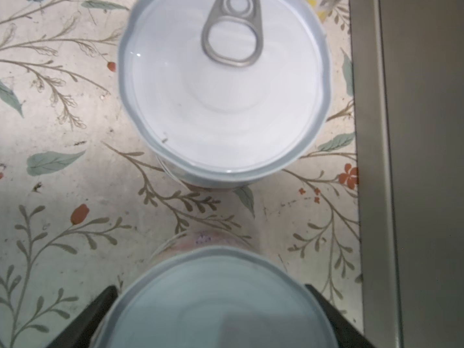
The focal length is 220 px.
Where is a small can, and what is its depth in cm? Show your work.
Location: (223, 63)
Opposite edges: (119, 84), (330, 84)
Apparent size = 330 - 119 = 211 px
Physical size ~ 7.3 cm
Depth = focal length * physical size / apparent size = 220 * 7.3 / 211 = 7.6 cm
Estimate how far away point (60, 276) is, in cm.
11.7
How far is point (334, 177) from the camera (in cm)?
13.7
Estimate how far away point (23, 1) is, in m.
0.135
